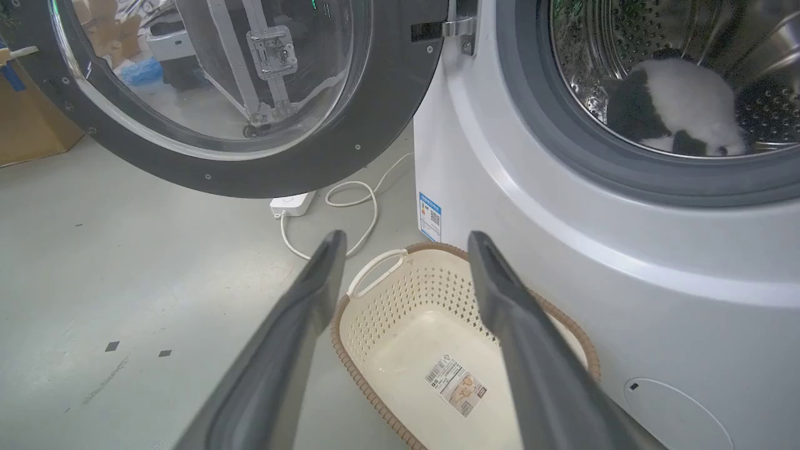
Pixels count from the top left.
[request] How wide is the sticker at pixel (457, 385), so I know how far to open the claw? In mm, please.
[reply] 55 millimetres
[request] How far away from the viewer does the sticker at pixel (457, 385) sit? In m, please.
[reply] 0.468 metres
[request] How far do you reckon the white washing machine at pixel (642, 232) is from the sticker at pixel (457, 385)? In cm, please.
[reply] 33.2 centimetres
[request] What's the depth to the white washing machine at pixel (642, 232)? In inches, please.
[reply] 11.7 inches
